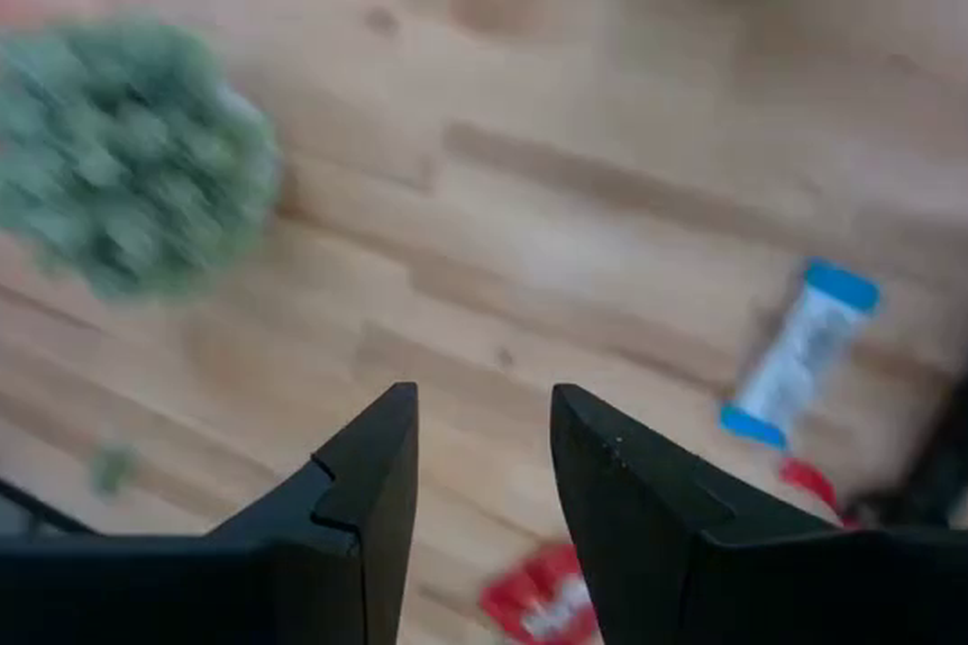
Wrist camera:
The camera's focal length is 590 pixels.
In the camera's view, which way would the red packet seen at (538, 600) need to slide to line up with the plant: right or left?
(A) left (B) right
(A) left
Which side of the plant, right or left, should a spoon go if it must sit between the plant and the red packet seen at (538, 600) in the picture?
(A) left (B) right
(B) right
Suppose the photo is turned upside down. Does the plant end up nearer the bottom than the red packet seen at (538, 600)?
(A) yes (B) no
(A) yes
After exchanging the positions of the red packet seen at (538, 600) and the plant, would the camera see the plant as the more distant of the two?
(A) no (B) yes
(B) yes
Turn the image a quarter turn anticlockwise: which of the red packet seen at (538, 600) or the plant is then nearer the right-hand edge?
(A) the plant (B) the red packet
(B) the red packet
